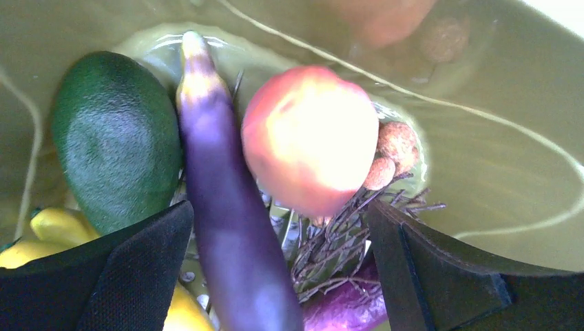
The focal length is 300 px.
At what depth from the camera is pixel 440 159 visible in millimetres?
218

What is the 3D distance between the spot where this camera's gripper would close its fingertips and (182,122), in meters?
0.066

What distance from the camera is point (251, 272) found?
0.445 feet

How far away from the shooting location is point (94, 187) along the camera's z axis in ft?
0.445

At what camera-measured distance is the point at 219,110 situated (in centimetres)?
15.3

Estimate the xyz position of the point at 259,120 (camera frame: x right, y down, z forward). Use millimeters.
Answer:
(-16, -22, 135)

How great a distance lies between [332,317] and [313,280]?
0.028 meters

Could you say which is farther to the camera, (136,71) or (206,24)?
(206,24)

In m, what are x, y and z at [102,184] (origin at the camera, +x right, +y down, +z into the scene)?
(-0.089, 0.007, 0.136)

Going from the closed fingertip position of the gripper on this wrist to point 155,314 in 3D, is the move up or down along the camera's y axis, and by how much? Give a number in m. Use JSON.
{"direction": "down", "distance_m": 0.035}

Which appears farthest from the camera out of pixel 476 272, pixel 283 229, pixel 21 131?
pixel 283 229

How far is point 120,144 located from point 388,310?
0.445 feet

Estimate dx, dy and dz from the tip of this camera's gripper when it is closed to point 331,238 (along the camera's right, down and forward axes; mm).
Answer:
(34, 32, 68)

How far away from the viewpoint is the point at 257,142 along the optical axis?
0.137m

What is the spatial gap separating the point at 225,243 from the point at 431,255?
0.297 feet

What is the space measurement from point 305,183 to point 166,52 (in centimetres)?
11.3

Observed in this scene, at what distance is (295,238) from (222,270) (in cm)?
8.6

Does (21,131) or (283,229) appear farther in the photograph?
(283,229)

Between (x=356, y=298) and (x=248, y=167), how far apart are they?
121 mm

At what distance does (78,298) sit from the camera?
0.069 m

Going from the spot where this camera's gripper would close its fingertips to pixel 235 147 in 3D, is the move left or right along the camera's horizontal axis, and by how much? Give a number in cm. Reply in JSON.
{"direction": "left", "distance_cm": 2.3}

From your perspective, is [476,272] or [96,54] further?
[96,54]

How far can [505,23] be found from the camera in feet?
0.392

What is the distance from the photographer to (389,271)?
0.390ft

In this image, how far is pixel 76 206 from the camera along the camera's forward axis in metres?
0.167

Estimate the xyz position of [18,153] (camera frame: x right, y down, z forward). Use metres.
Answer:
(-0.122, -0.007, 0.130)

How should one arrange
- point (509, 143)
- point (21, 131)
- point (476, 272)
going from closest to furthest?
point (476, 272), point (21, 131), point (509, 143)
